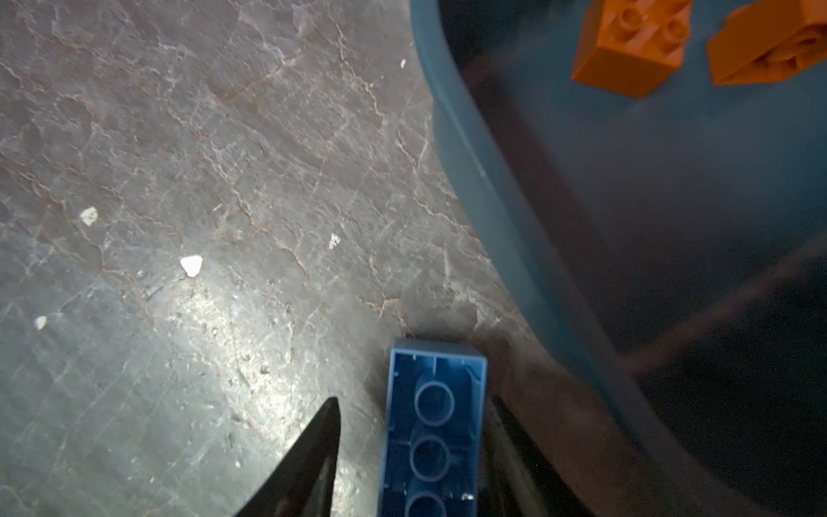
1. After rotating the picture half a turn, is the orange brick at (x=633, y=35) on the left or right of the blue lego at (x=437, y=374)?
left
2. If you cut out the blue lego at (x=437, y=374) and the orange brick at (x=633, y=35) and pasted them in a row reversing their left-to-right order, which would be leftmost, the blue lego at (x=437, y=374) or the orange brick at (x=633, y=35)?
the orange brick
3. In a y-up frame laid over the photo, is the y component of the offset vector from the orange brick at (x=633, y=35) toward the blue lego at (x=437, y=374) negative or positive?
negative
